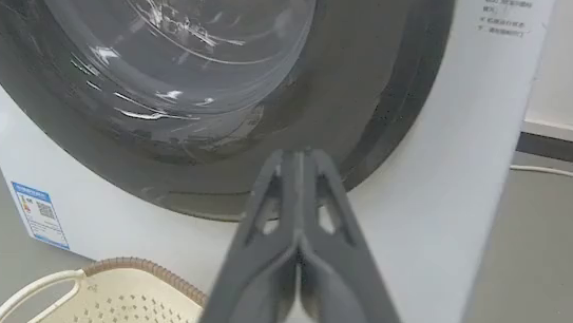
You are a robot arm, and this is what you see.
the surface at (533, 158) distance from the surface at (170, 106): 736 millimetres.
viewer distance to the surface at (427, 179): 435 millimetres.
true distance the surface at (399, 99) to the surface at (565, 79): 679 millimetres.
point-to-point distance the surface at (153, 25)–the surface at (17, 266): 480 millimetres.
lens-to-surface at (170, 106) distance: 504 millimetres.
depth of the surface at (565, 79): 878 millimetres.
